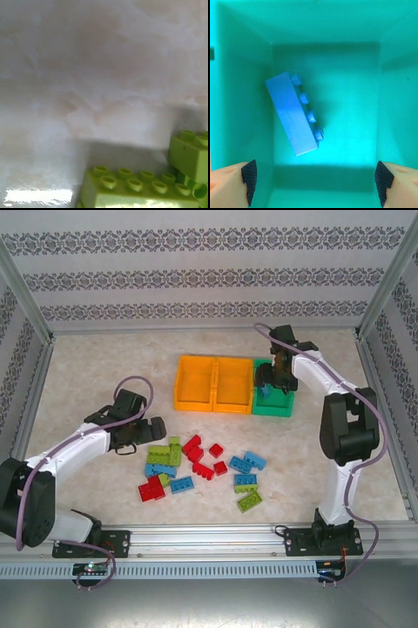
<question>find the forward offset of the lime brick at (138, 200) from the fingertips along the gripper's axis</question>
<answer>About 2 cm</answer>
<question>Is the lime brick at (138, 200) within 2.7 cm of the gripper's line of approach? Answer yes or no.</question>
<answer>No</answer>
